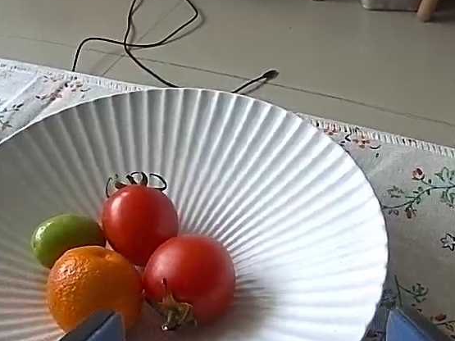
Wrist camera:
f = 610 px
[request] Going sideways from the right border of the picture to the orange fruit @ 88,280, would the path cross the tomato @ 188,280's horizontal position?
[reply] Yes.
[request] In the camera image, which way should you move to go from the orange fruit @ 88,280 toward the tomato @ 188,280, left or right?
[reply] Right.
